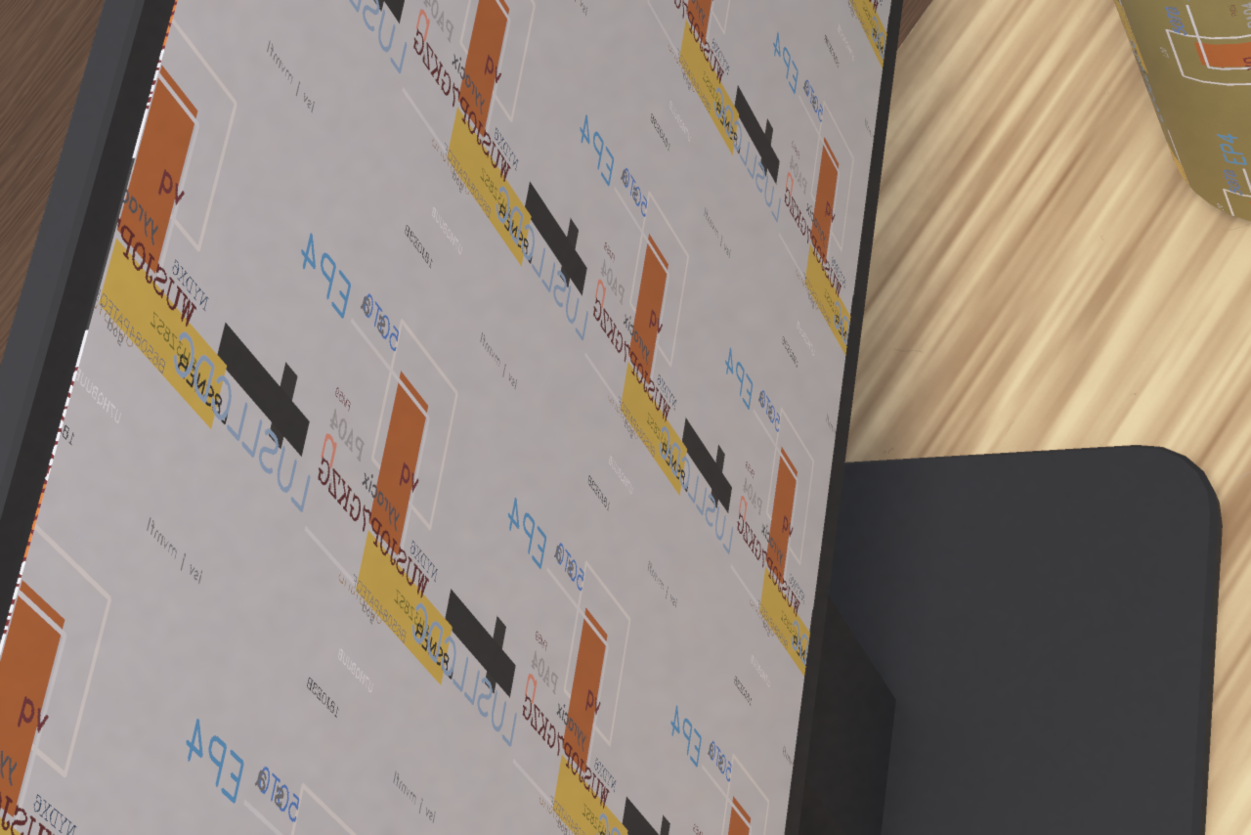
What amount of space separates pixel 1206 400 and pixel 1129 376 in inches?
1.03

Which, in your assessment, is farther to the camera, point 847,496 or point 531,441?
point 847,496

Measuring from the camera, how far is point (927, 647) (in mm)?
912

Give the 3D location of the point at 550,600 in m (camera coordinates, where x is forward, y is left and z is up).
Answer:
(0.657, 0.016, -0.038)

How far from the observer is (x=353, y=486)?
1.891 feet

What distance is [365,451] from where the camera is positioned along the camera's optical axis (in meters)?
0.582

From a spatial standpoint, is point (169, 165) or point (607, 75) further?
point (607, 75)

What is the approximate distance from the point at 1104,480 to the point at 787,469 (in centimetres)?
15.5

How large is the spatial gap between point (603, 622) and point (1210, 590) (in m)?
0.269

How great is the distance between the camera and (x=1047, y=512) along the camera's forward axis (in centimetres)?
92.2

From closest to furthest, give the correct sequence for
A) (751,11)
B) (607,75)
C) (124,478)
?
(124,478) < (607,75) < (751,11)

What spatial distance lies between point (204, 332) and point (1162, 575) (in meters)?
0.435

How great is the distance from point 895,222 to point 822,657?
209 millimetres

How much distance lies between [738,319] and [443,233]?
16.8 cm

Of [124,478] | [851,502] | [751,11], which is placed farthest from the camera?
[851,502]

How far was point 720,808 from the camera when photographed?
74.2cm

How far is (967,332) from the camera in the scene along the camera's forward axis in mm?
978

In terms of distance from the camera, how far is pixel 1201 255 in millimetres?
961

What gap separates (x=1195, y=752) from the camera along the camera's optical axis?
2.836 ft

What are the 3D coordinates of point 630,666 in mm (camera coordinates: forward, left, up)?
(695, -1, -55)

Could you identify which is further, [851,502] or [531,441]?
[851,502]

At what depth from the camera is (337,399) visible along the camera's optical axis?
1.879 ft

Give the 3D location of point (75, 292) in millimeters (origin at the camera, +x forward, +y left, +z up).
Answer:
(493, 87, 20)
